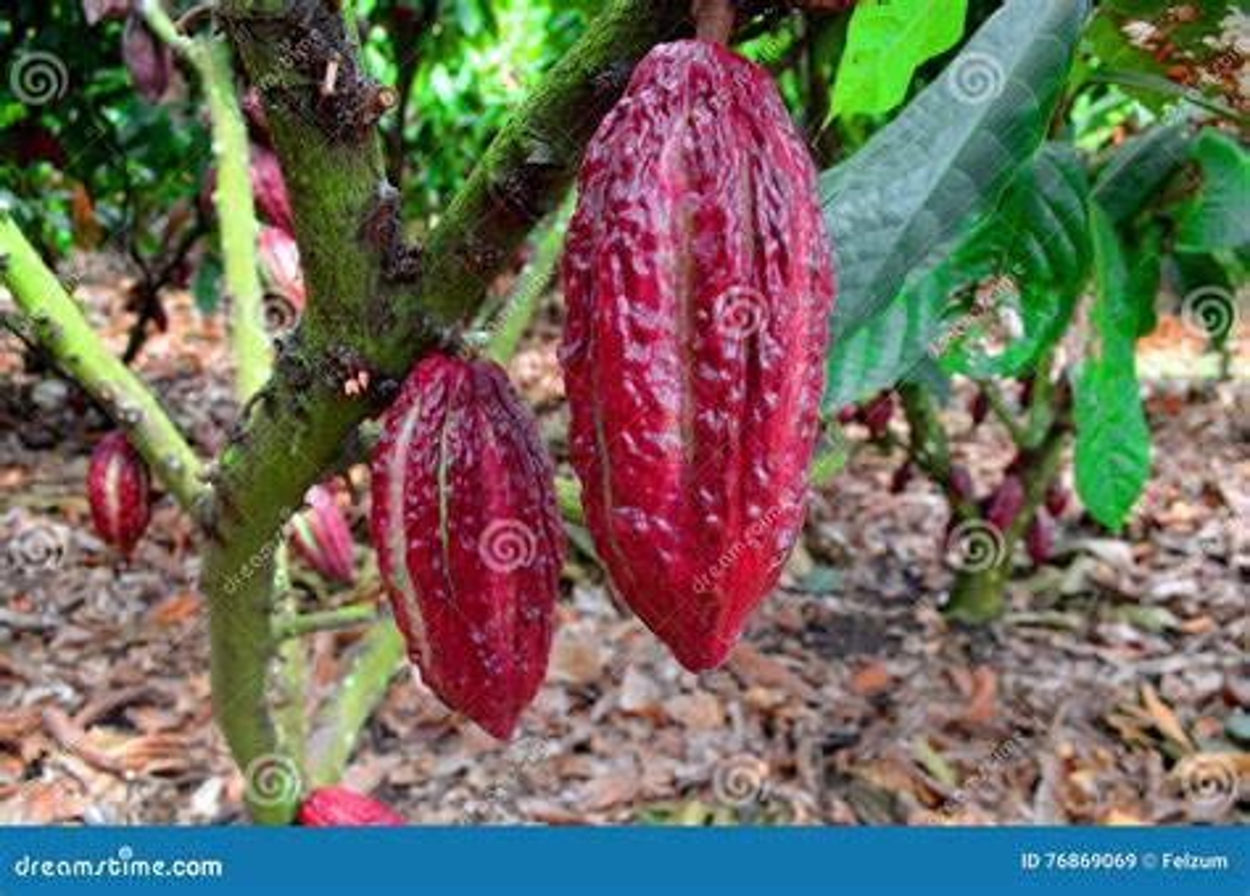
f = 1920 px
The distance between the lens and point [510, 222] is 70.3 centimeters.
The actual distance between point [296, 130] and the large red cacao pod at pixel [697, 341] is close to 18.8 centimeters.
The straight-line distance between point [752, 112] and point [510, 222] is 12.0 centimeters.
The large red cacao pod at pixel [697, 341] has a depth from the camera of 61.1 centimeters.
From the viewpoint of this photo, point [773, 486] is 61.8 centimeters away.
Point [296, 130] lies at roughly 70.2 centimeters from the camera.
